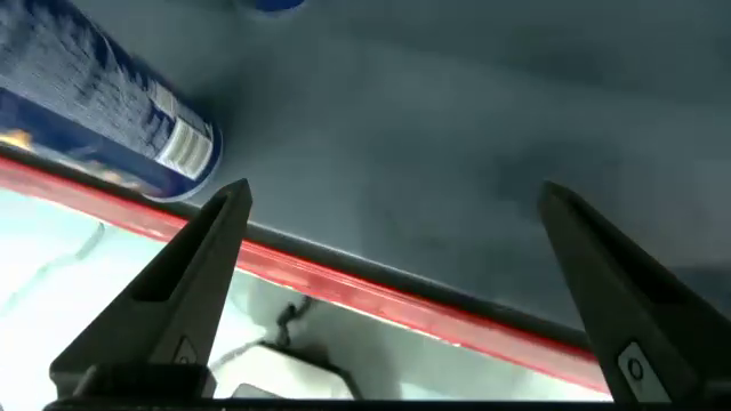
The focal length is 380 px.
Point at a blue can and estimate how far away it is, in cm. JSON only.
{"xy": [95, 113], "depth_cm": 14.9}
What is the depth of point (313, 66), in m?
0.244
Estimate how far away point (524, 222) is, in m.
0.205
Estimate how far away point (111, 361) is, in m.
0.064
